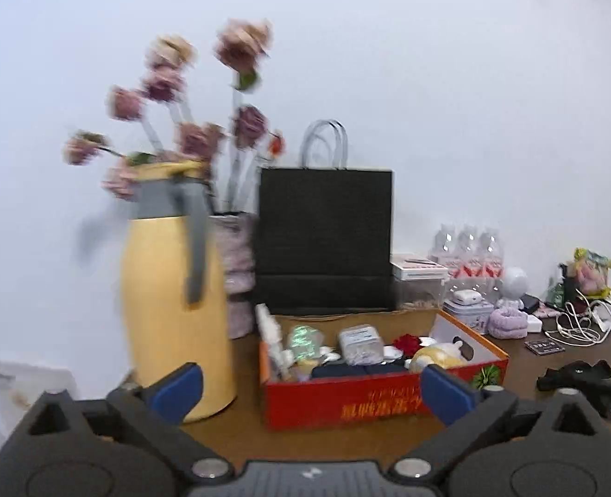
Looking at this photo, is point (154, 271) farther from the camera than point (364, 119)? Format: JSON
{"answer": false}
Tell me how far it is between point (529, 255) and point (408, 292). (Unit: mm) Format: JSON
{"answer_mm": 408}
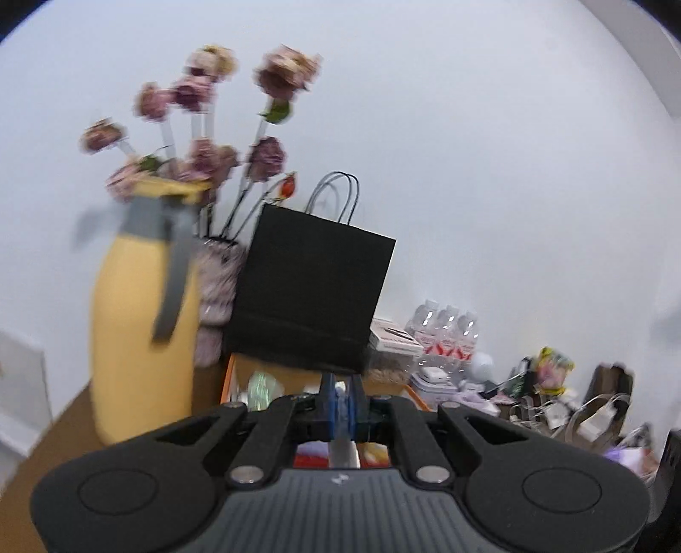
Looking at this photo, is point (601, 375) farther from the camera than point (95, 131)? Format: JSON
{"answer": true}
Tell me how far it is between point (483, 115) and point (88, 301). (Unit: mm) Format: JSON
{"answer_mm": 1057}
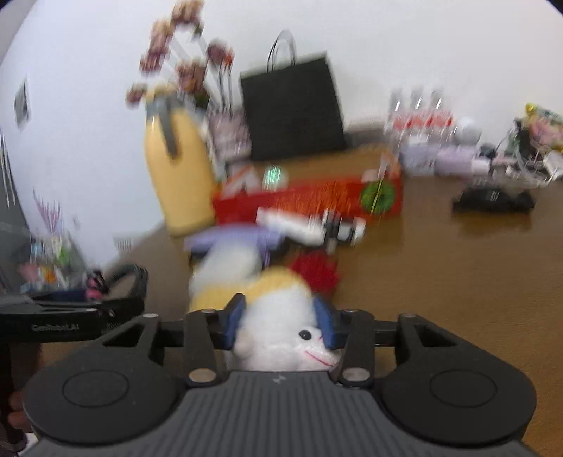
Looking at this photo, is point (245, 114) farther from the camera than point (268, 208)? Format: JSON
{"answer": true}
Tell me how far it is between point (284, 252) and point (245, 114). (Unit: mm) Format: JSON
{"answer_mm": 476}
